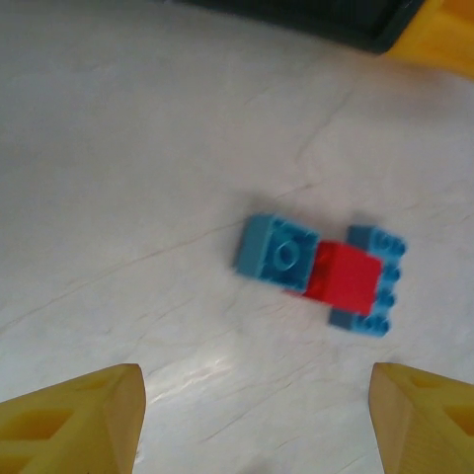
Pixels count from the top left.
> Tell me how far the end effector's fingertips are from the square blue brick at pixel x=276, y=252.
Around 9.6 cm.
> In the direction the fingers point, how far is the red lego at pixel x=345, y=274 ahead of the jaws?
Around 10.2 cm.
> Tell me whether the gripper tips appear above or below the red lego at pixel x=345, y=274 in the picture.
Below.
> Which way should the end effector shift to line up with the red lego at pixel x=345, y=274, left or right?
Right.
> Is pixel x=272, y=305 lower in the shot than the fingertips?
No.
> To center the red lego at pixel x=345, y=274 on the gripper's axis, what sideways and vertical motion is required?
Right by 4.6 cm and down by 3.1 cm.
